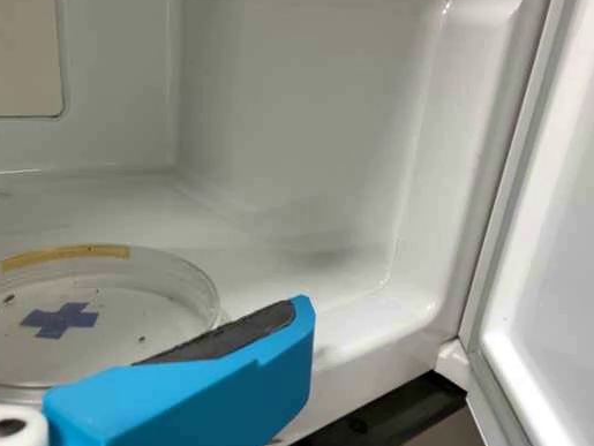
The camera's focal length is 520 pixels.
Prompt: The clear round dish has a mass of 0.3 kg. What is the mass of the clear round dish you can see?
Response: The clear round dish has a mass of 0.3 kg.

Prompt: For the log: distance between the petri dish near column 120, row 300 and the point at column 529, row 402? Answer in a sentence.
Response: It's about 156 mm.

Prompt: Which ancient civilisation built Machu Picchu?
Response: The Inca

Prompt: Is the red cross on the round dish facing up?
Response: The cross is blue, not red.

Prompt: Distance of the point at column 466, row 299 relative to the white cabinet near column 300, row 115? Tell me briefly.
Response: Around 128 mm.

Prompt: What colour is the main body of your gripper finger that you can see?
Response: The gripper finger is bright blue.

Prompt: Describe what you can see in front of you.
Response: I am looking into a white, microwave-like compartment with its door open on the right. A clear round dish with a blue cross mark and a yellowish strip on its rim sits at the left. A blue gripper finger with a dark pad reaches in from the bottom.

